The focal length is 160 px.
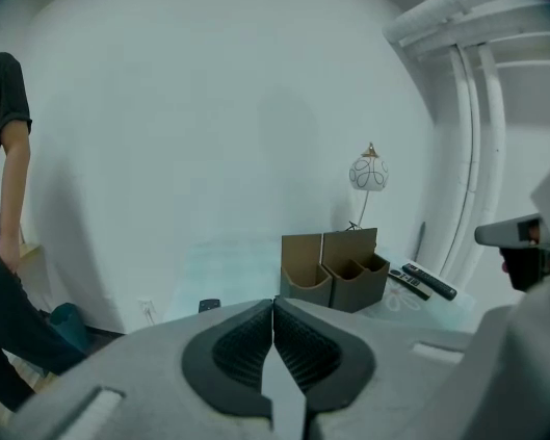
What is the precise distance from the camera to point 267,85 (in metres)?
0.508

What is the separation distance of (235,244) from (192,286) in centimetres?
26.1

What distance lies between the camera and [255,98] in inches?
20.20

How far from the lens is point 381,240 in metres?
0.862

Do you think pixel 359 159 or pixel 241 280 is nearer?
pixel 241 280

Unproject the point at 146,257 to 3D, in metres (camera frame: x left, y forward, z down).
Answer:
(0.568, 0.564, 0.162)

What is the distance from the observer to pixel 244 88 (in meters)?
0.493

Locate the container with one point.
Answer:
(335, 266)

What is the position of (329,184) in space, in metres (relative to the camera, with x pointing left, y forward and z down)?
(-0.244, 0.682, -0.161)

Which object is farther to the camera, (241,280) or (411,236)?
(411,236)

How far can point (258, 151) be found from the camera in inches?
22.55

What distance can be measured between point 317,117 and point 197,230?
27.05 inches

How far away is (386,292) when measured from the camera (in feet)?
1.126

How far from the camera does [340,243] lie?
1.019 feet

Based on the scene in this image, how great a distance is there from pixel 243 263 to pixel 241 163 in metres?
0.365

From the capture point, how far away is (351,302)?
282 mm

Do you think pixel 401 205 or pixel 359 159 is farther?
pixel 401 205

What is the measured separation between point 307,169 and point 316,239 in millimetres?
431
